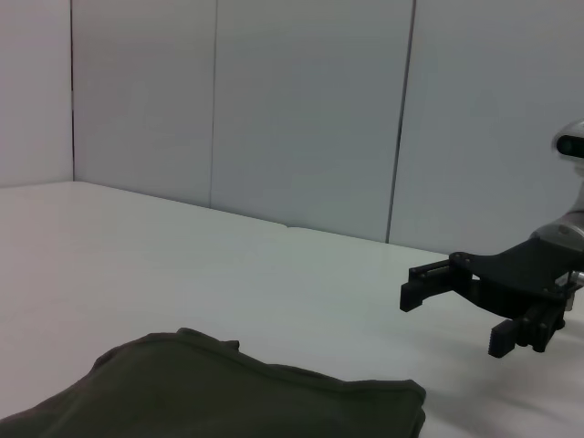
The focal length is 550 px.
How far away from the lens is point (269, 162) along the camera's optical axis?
3.371ft

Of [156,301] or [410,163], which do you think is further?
[410,163]

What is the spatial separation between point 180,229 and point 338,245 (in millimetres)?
265

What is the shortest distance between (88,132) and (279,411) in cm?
99.9

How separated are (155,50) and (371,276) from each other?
670 millimetres

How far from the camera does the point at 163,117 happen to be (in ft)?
3.724

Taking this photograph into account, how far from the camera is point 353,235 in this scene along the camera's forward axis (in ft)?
3.161

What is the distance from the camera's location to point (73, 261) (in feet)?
2.386

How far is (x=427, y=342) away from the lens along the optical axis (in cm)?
55.0

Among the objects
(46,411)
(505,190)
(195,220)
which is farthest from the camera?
(195,220)

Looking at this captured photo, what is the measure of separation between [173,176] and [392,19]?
0.535 metres

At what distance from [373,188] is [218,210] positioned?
33.3 cm

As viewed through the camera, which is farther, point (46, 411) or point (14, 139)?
point (14, 139)

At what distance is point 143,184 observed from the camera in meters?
1.196

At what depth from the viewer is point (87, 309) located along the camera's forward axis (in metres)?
0.573

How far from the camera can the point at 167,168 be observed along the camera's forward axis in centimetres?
115.6

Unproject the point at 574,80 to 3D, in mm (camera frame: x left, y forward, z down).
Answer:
(-394, 767, -194)

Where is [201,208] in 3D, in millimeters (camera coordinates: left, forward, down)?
(170, 1110, -28)

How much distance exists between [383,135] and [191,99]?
0.404 meters

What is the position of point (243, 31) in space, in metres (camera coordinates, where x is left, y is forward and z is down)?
(0.077, 1.007, -0.345)

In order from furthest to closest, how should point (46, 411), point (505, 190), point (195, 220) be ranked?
point (195, 220), point (505, 190), point (46, 411)

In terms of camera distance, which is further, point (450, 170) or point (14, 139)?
point (14, 139)

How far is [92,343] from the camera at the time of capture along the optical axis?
49.8 centimetres
